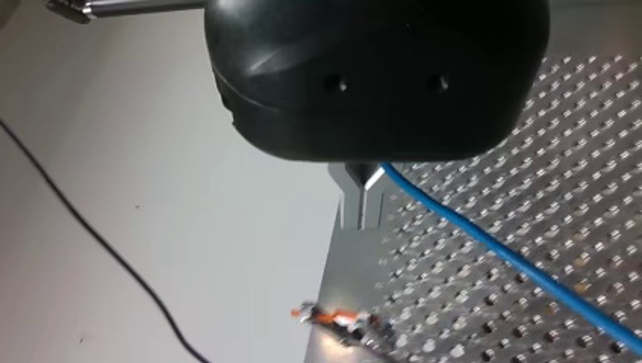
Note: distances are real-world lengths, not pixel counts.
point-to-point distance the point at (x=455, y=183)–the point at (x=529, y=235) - 7 cm
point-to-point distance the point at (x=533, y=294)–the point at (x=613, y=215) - 9 cm
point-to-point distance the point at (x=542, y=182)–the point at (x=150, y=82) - 52 cm
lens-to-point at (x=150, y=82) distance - 65 cm
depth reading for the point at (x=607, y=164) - 36 cm
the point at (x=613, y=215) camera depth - 34 cm
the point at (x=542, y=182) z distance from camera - 37 cm
